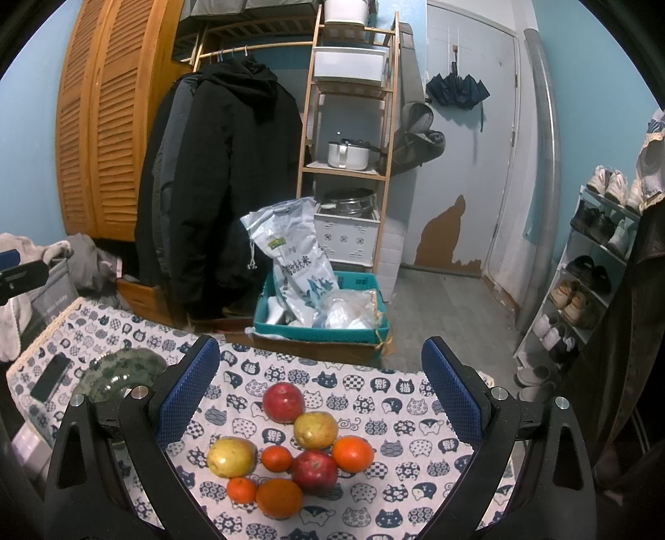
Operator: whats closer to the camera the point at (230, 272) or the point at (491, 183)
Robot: The point at (230, 272).
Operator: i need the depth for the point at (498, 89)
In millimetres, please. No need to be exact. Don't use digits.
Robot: One thousand eighty-one millimetres.
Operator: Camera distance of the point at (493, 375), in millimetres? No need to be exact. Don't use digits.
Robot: Eight hundred ninety-five millimetres.
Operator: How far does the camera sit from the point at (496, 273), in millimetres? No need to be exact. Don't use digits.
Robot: One thousand five hundred sixty-seven millimetres.
